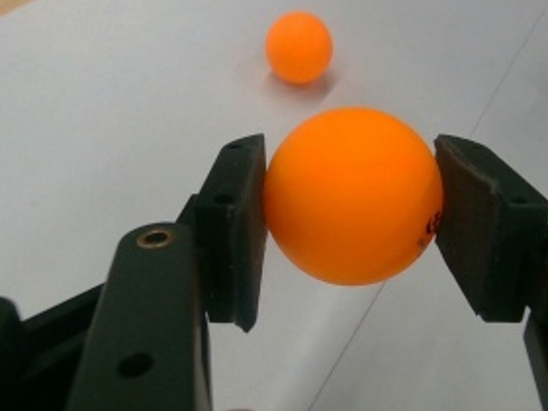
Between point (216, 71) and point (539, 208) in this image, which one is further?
point (216, 71)

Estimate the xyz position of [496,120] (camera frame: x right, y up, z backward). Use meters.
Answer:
(0.139, 0.053, -0.251)

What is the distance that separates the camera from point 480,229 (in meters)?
0.084

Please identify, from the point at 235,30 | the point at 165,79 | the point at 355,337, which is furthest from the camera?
the point at 235,30

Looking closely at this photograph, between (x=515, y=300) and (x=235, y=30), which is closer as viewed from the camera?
(x=515, y=300)

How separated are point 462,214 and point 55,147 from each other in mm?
217

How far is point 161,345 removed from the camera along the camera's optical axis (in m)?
0.057

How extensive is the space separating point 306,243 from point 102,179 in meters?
0.160

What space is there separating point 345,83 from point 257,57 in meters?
0.060

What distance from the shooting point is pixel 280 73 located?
0.251 meters

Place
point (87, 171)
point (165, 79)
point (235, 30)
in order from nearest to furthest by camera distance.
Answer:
point (87, 171) → point (165, 79) → point (235, 30)

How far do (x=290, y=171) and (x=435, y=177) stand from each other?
0.113 feet

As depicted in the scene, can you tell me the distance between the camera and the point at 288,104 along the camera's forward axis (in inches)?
10.12

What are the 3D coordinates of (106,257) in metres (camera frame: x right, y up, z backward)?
(-0.075, -0.024, -0.202)

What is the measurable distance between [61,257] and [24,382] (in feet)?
0.484

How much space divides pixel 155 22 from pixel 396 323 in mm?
252

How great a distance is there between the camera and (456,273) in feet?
0.314

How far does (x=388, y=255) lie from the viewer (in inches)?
3.74

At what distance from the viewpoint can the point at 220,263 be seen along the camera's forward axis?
0.278 ft

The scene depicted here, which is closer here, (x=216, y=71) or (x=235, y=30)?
(x=216, y=71)

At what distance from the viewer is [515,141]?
0.241 metres

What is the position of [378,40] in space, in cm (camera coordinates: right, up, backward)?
(7.4, 11.7, -29.3)

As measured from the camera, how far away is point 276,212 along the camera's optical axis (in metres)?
0.103
